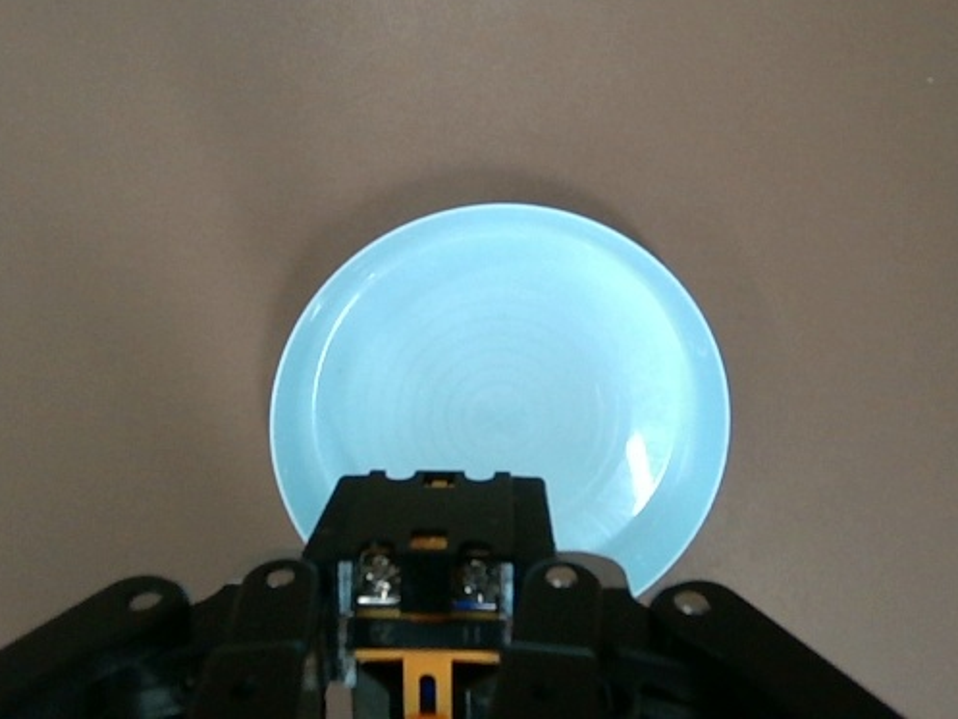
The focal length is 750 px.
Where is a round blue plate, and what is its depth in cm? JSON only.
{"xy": [494, 338], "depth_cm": 30.8}
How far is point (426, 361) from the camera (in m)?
0.308
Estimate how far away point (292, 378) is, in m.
0.299
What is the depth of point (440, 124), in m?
0.302
